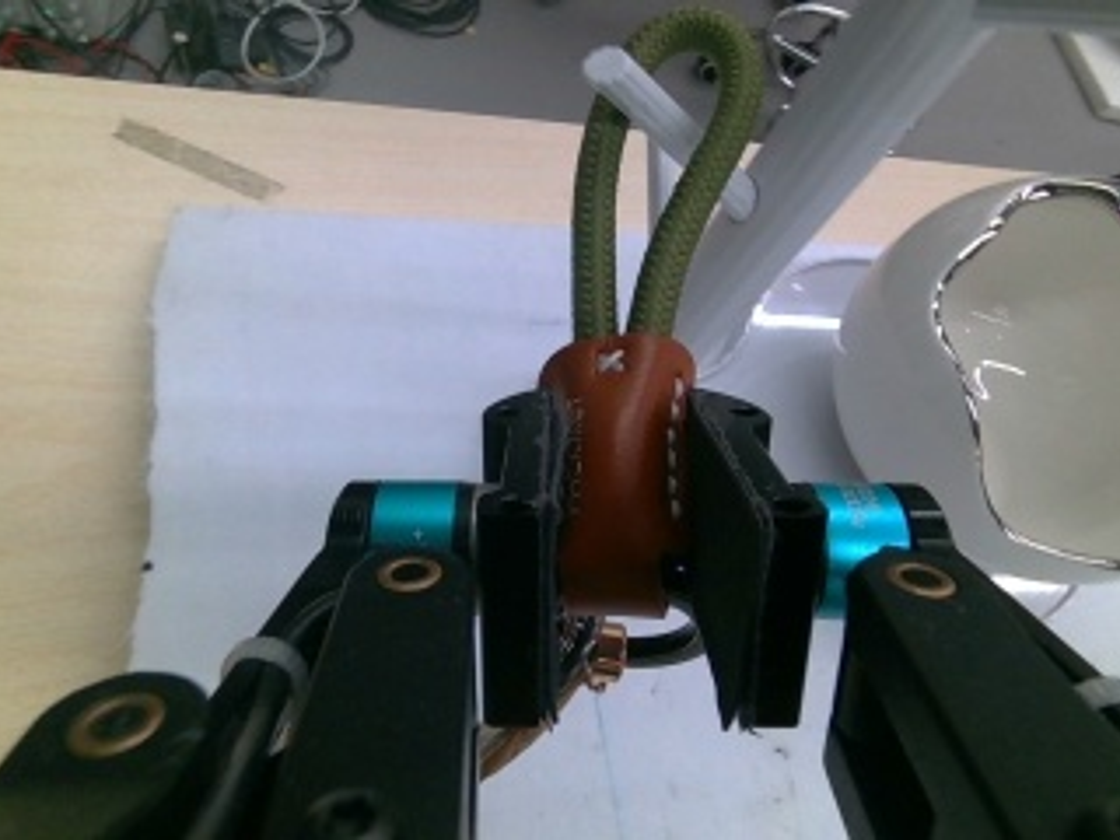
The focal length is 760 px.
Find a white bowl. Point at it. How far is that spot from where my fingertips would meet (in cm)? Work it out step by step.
Where the fingertips would meet: at (610, 470), depth ≈ 11.4 cm
White bowl: at (1055, 355), depth ≈ 29.3 cm
Ahead = object depth - fingertip depth = 29.3 - 11.4 = 17.9 cm
Right of the fingertips ≈ 18.8 cm
Down from the fingertips ≈ -3.3 cm
Distance = sqrt(ahead^2 + right^2 + down^2) = sqrt(17.9^2 + 18.8^2 + (-3.3)^2) = 26.2 cm
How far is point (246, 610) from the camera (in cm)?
22.5
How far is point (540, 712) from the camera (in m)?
0.08
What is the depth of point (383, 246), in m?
0.29
